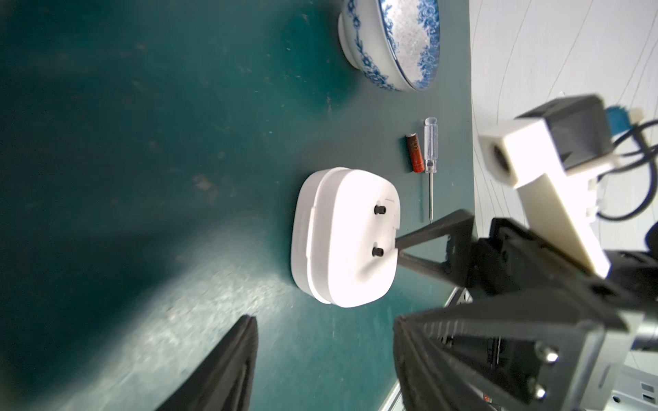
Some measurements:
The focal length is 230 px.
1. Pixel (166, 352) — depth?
The z-distance from the camera to pixel (166, 352) is 0.109m.
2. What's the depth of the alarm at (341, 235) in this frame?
The alarm at (341, 235) is at a depth of 0.146m.
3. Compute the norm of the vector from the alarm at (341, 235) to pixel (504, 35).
The actual distance between the alarm at (341, 235) and pixel (504, 35) is close to 0.642m.
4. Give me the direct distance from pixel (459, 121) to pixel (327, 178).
Between pixel (459, 121) and pixel (327, 178), the distance is 0.427m.
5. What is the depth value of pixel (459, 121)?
The camera's distance to pixel (459, 121) comes out to 0.460m.
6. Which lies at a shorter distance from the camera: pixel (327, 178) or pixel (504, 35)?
Between pixel (327, 178) and pixel (504, 35), the one more in the foreground is pixel (327, 178).
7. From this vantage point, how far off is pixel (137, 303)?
In camera coordinates, pixel (137, 303) has a depth of 0.101m.
